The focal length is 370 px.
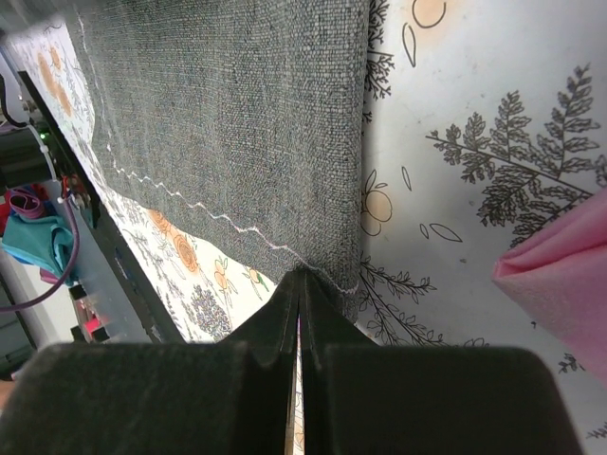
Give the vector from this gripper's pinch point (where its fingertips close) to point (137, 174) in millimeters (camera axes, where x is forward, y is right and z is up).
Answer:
(95, -108, 56)

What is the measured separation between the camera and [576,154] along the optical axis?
72mm

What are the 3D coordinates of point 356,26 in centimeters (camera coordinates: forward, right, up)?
(9.3, 1.3, 5.2)

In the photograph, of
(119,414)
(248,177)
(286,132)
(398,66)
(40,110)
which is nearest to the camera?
(119,414)

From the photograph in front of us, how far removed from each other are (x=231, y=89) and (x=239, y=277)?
99 millimetres

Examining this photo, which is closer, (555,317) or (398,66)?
(555,317)

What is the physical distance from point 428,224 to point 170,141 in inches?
5.78

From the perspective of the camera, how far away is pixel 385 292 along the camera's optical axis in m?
0.124

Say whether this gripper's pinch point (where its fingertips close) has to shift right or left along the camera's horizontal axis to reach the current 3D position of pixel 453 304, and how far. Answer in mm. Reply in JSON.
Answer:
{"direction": "right", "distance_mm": 44}

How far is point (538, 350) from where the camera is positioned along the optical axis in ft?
0.302

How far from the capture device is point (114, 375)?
32 mm

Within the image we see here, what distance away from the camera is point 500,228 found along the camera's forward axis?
88 mm

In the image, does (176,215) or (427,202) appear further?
(176,215)

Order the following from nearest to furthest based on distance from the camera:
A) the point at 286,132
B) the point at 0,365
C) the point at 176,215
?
the point at 286,132
the point at 176,215
the point at 0,365

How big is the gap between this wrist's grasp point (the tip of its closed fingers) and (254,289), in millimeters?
51

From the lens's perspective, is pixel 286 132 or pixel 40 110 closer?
pixel 286 132

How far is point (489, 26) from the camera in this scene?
0.075 metres

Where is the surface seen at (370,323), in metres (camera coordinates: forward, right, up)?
(0.136, 0.024, -0.034)

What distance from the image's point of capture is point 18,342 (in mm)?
1876

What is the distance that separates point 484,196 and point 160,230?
232mm

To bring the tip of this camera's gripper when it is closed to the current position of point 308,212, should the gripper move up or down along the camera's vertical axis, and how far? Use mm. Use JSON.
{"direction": "up", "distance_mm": 26}

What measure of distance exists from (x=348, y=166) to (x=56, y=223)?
0.650m

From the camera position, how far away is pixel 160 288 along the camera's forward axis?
325 millimetres

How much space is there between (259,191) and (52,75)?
0.306 metres

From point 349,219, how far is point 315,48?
2.01 inches

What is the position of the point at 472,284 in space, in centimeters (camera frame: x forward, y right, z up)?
(9.9, 4.5, -1.4)

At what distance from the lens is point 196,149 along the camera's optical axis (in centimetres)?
17.6
